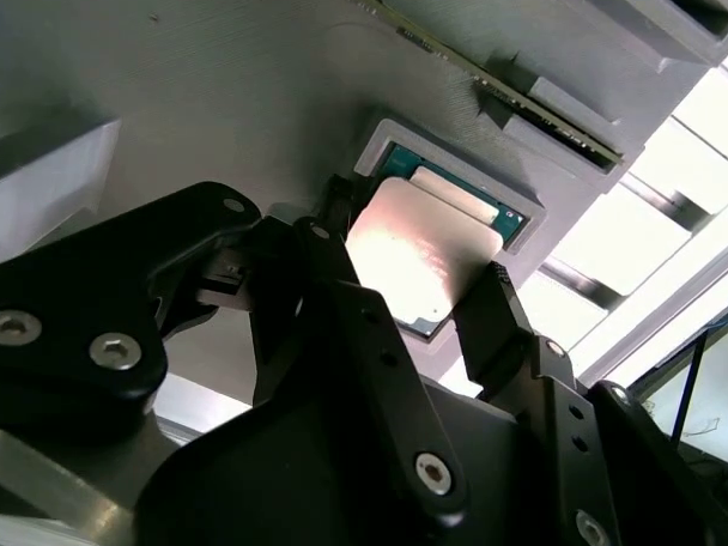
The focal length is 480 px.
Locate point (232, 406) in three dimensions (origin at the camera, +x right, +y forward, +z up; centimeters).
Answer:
(-5.9, 21.3, -6.0)

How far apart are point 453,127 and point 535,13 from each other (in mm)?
36

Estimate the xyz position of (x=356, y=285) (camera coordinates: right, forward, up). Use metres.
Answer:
(-0.002, 0.099, -0.003)

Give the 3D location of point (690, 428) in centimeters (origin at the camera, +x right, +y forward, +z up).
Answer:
(87.7, 125.2, -41.7)

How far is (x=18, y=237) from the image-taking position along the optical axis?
11.9 centimetres

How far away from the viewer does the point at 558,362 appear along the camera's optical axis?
11.4 cm

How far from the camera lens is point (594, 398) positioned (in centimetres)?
10.8

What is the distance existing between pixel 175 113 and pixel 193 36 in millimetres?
22

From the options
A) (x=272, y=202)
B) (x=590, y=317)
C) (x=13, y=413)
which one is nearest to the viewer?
(x=13, y=413)

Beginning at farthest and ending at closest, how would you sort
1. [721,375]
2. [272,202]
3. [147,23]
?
1. [721,375]
2. [272,202]
3. [147,23]

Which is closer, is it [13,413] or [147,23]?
[13,413]

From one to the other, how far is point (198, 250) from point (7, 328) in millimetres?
37

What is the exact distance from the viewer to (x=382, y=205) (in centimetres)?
13.8

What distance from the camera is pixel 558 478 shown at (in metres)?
0.07

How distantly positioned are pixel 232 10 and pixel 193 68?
2.0 centimetres

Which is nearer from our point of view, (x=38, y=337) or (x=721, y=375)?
(x=38, y=337)

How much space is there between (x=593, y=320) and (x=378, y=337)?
0.13 m

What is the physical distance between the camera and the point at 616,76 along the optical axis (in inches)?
5.18

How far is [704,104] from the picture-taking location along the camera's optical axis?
14.2cm

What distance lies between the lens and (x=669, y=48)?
116 millimetres

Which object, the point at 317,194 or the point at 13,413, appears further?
the point at 317,194

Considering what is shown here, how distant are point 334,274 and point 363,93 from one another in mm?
63

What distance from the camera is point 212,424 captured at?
0.723ft
